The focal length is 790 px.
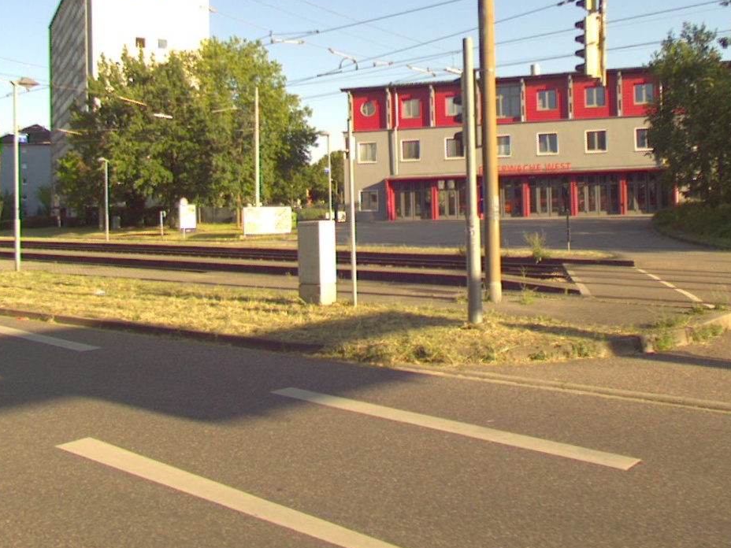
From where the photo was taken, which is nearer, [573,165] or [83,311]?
[83,311]

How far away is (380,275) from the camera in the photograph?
17.7 meters

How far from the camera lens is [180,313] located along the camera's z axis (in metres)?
10.4

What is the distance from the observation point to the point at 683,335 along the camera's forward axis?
8644mm

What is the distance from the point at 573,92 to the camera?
6587 cm

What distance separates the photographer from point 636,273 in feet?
60.9

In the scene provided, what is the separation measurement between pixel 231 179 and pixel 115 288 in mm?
47253

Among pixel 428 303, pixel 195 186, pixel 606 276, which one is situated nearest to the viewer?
pixel 428 303

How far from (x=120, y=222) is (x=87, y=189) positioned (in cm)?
811

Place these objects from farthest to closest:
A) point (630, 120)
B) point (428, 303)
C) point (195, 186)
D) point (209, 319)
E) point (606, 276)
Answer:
point (195, 186) → point (630, 120) → point (606, 276) → point (428, 303) → point (209, 319)

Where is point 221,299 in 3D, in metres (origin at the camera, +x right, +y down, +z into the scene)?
(-2.27, 0.38, 12.59)

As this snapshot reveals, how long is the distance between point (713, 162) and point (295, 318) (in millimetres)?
45083

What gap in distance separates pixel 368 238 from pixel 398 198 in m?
22.4

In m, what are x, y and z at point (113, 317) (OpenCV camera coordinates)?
(-3.30, 0.55, 10.42)

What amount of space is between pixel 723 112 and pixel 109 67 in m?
55.4

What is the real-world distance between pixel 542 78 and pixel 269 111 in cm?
2720

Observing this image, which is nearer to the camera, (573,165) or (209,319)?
(209,319)

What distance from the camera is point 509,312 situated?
1042 cm

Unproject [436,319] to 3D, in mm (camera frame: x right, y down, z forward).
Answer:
(877, 531, 9689)

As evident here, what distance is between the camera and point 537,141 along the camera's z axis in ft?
219

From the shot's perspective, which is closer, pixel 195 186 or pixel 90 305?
pixel 90 305

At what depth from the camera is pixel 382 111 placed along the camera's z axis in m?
70.4

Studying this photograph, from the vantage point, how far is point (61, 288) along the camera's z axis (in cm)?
1516
